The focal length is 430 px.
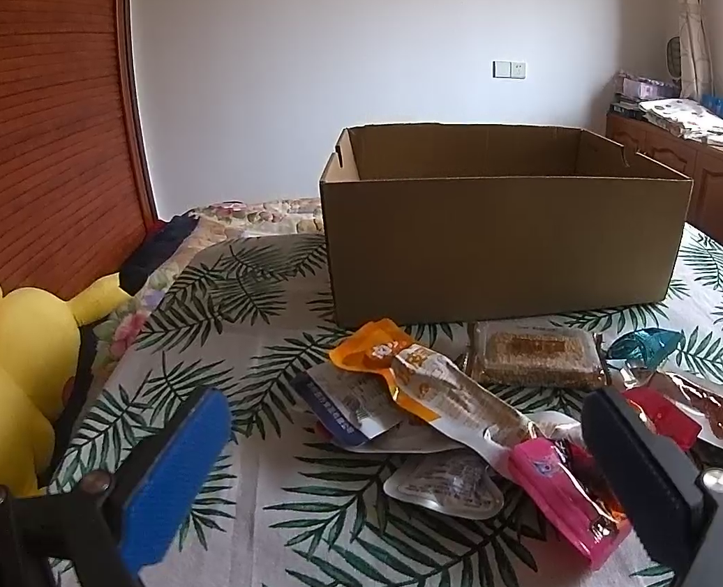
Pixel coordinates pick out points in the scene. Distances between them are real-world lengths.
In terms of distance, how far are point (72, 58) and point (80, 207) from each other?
0.37 metres

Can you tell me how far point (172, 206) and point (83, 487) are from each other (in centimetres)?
248.1

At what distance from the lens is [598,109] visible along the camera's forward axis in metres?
1.94

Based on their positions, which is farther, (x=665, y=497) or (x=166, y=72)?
(x=166, y=72)

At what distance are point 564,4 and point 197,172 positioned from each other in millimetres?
2162

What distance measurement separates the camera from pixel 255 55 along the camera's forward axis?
1.84 m

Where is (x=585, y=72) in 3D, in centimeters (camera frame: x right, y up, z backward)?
(118.0, 118.4, -183.8)

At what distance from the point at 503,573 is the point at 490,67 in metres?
2.20

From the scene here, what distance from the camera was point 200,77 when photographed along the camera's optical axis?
1.89m

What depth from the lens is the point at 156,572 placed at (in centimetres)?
16.8

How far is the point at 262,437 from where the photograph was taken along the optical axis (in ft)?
0.84

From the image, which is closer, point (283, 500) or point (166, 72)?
point (283, 500)

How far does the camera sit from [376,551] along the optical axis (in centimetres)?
18.4

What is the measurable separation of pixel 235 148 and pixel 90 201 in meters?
1.30

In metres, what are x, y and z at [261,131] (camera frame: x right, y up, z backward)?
(-0.529, 0.820, -2.050)

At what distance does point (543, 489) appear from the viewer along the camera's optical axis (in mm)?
173

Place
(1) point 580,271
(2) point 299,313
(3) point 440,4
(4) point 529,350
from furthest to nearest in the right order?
1. (3) point 440,4
2. (2) point 299,313
3. (1) point 580,271
4. (4) point 529,350

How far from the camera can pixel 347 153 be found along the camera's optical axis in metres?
0.44

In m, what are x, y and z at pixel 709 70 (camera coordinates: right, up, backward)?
(1.681, 1.086, -1.357)

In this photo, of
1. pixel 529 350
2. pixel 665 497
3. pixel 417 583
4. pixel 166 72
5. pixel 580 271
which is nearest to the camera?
pixel 665 497

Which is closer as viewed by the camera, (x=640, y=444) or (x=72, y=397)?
(x=640, y=444)

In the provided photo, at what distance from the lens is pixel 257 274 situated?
17.57 inches

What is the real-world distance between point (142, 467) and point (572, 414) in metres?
0.25
